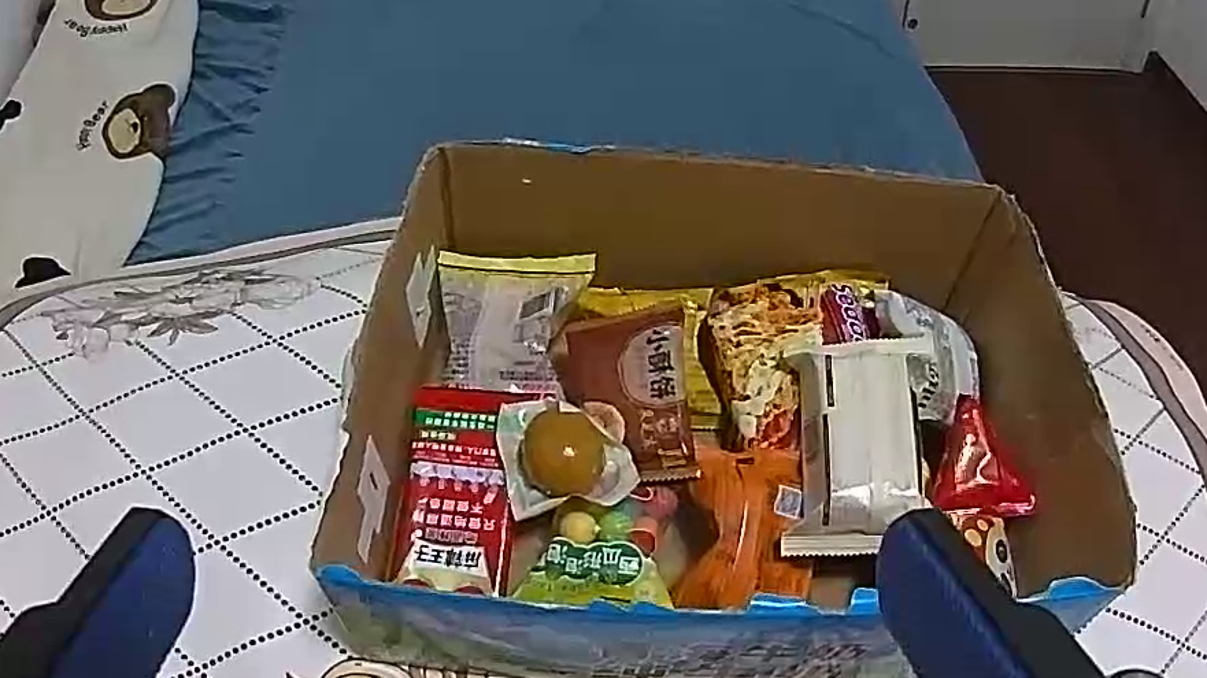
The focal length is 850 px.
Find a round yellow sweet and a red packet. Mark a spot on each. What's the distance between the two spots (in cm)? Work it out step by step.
Round yellow sweet: pixel (563, 452), depth ≈ 37.9 cm
Red packet: pixel (448, 501), depth ≈ 38.8 cm
Difference across the image ≈ 6.0 cm
Depth difference = 38.8 - 37.9 = 0.9 cm
Total distance = sqrt(difference across the image^2 + depth difference^2) = sqrt(6.0^2 + 0.9^2) = 6.1 cm
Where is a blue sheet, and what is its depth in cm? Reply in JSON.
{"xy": [580, 39], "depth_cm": 129.5}
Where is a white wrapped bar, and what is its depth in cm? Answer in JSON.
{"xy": [861, 456], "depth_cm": 35.3}
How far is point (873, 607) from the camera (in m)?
0.263
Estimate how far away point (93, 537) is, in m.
0.382
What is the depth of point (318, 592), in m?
0.374
